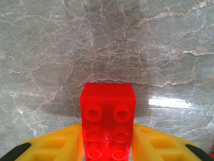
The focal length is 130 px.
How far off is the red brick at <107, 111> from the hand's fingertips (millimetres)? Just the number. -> 25
